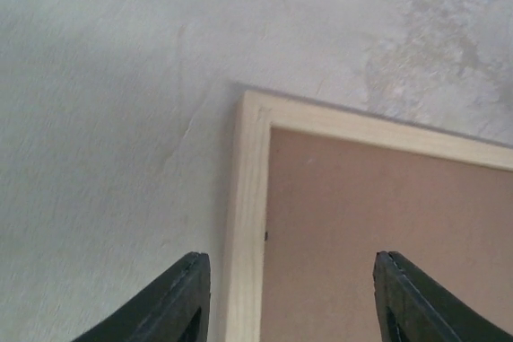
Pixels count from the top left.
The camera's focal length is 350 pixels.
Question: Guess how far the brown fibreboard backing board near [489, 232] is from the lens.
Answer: 24.2cm

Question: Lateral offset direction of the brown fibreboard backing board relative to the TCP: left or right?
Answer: right

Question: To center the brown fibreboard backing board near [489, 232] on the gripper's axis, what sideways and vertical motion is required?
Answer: right by 13.7cm and down by 8.5cm

